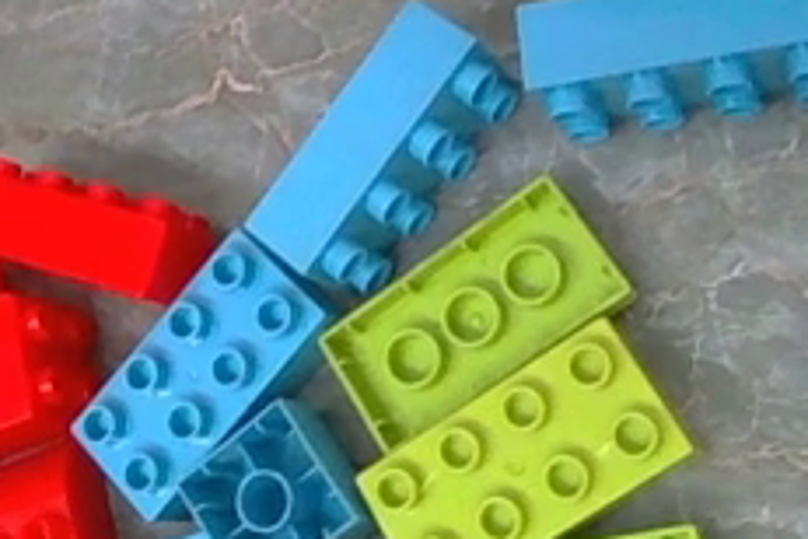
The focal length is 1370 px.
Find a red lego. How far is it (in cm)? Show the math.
Location: (47, 222)
Opposite edges: (69, 276), (94, 182)
Size in the image = √((94 - 69)² + (276 - 182)²) = 97 px
Physical size ≈ 2.4 cm
Depth = focal length · physical size / size in the image = 1370 · 2.4 / 97 = 33.9 cm
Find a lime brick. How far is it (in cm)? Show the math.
Location: (575, 432)
Opposite edges: (477, 398), (561, 531)
Size in the image = √((561 - 477)² + (531 - 398)²) = 157 px
Physical size ≈ 3.1 cm
Depth = focal length · physical size / size in the image = 1370 · 3.1 / 157 = 27.1 cm
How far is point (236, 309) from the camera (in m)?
0.316
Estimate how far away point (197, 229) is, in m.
0.332
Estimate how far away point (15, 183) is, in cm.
33.9
